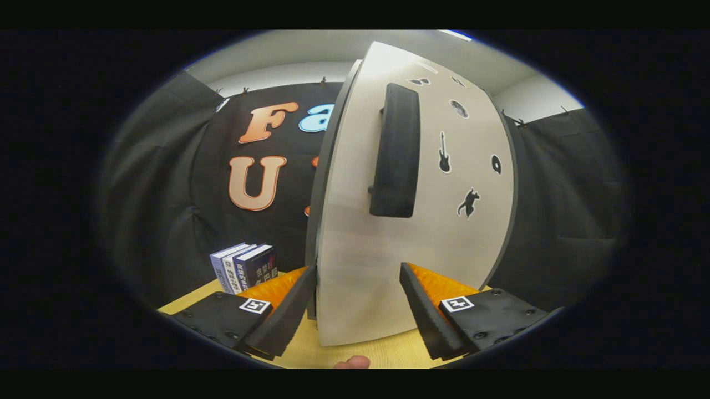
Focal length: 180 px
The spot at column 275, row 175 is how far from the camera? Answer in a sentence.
Its depth is about 74.1 centimetres.
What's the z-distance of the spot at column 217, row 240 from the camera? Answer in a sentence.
The camera is 75.6 centimetres from the spot at column 217, row 240.
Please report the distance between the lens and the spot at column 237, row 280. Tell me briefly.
Looks like 35.8 centimetres.
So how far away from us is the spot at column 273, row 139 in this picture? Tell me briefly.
74.7 centimetres, roughly.
